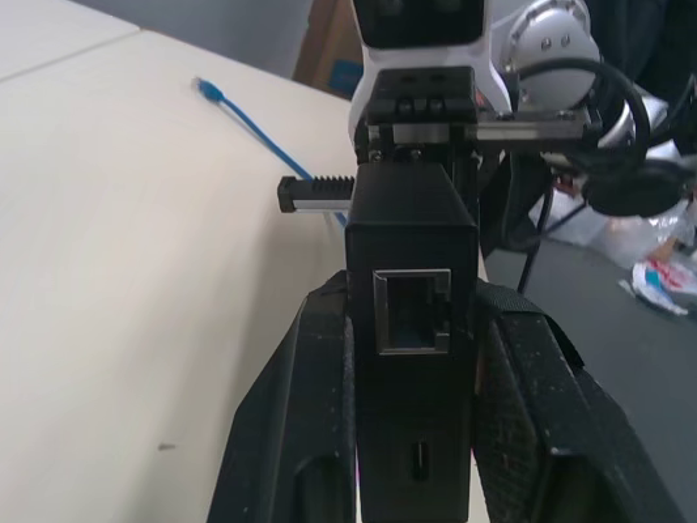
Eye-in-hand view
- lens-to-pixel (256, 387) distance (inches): 3
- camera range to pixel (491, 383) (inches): 3
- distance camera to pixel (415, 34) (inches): 6
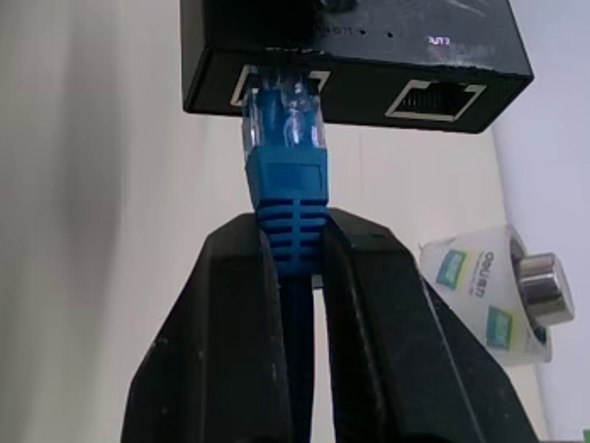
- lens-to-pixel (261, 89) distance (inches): 4
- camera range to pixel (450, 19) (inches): 5
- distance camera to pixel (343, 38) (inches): 4
